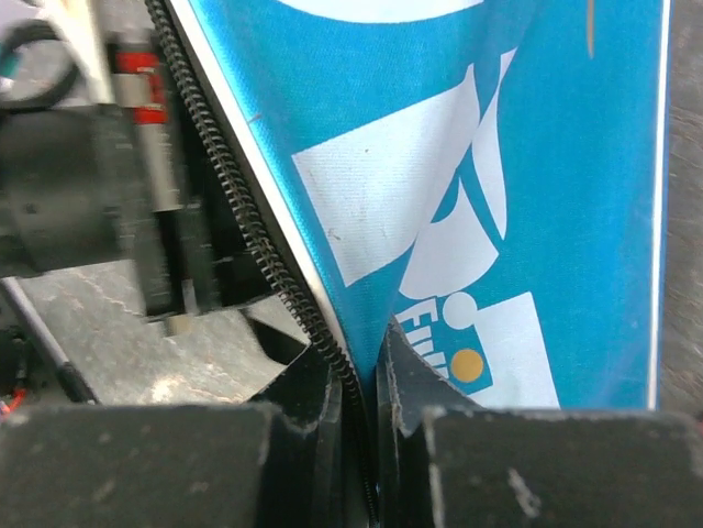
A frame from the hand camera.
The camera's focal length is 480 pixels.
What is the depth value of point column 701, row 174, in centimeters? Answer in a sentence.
The estimated depth of point column 701, row 174 from the camera is 23.9 cm.

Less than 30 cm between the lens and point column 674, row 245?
yep

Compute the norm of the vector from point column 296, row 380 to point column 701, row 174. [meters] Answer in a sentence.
In the real scene, point column 296, row 380 and point column 701, row 174 are separated by 0.253 m, point to point.

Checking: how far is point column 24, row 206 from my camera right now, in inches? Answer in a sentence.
The depth of point column 24, row 206 is 6.1 in.

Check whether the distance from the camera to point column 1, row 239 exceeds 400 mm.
nope

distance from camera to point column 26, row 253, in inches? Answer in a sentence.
The depth of point column 26, row 253 is 6.4 in.

